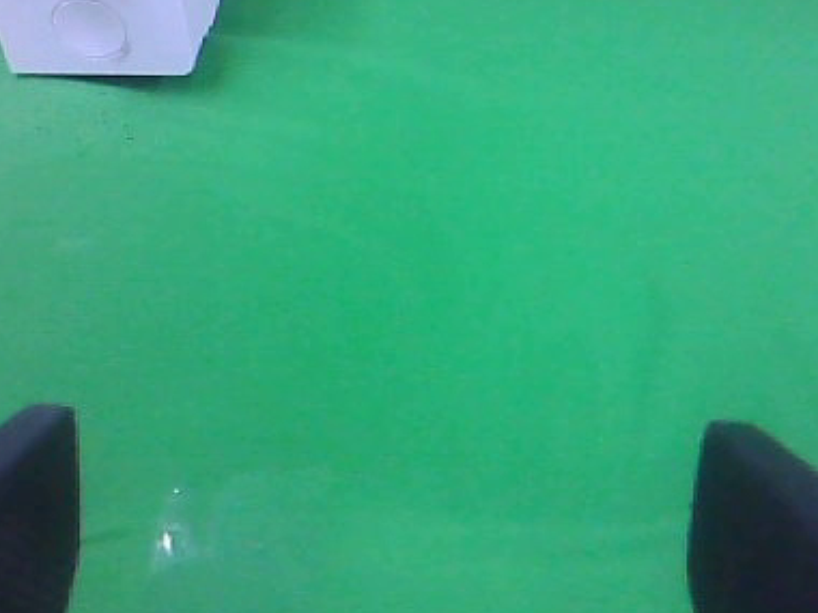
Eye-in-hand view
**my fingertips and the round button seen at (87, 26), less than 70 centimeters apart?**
Yes.

